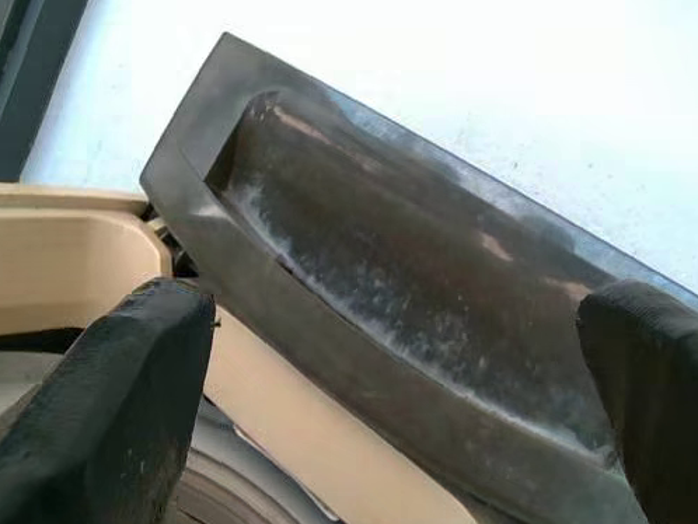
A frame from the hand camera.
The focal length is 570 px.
range to point (159, 488) = 0.077 m.
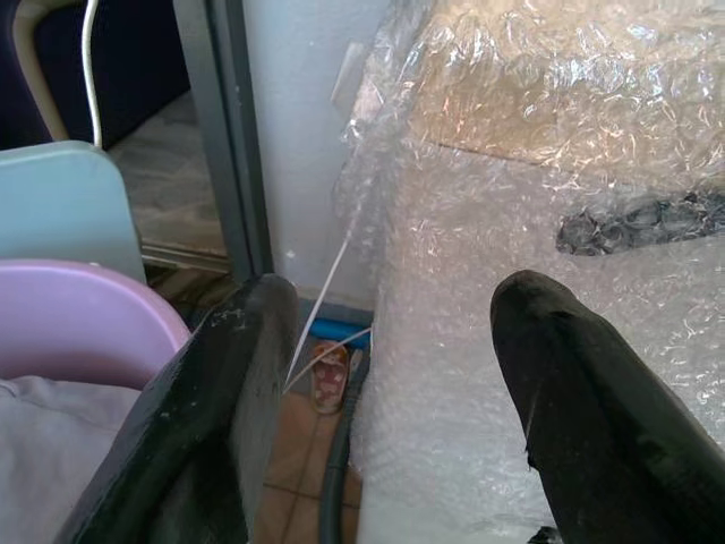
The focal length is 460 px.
range to point (603, 74) = 0.143 m.
